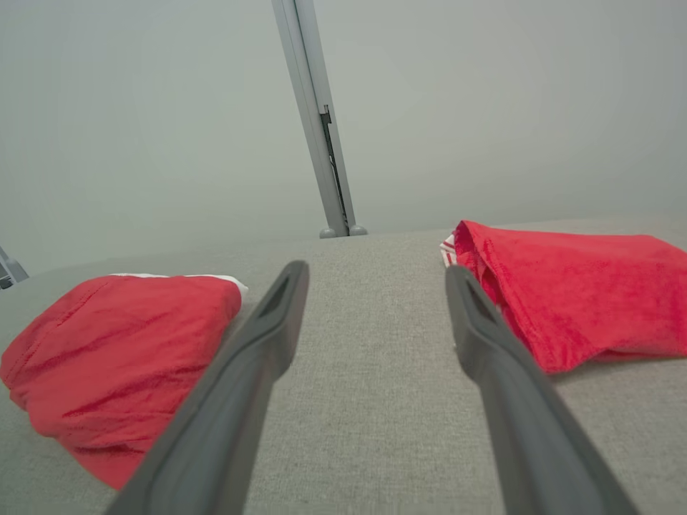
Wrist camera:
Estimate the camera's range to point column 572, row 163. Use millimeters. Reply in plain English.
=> Looking through the camera, point column 572, row 163 is about 630 mm away.
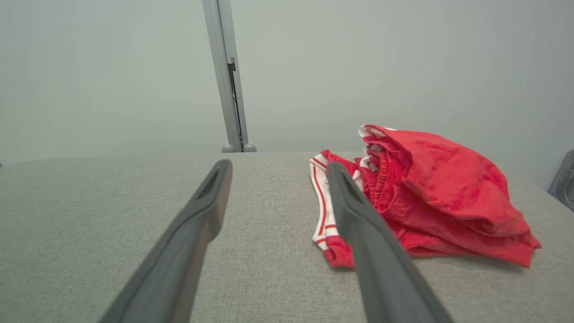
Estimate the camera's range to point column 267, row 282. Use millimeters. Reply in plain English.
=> Looking through the camera, point column 267, row 282 is about 231 mm away.
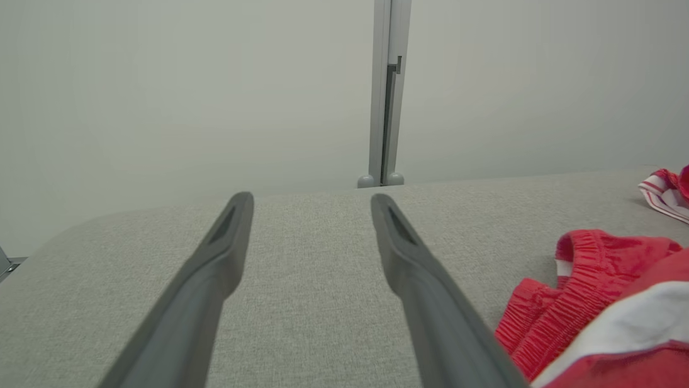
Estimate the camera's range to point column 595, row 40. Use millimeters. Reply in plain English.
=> Looking through the camera, point column 595, row 40 is about 649 mm away.
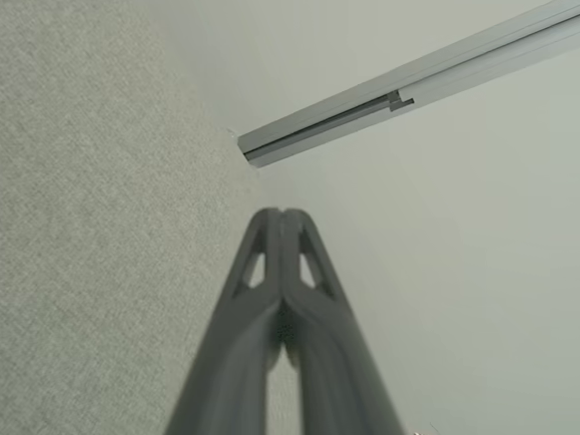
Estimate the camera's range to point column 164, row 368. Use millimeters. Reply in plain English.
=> Looking through the camera, point column 164, row 368 is about 256 mm away.
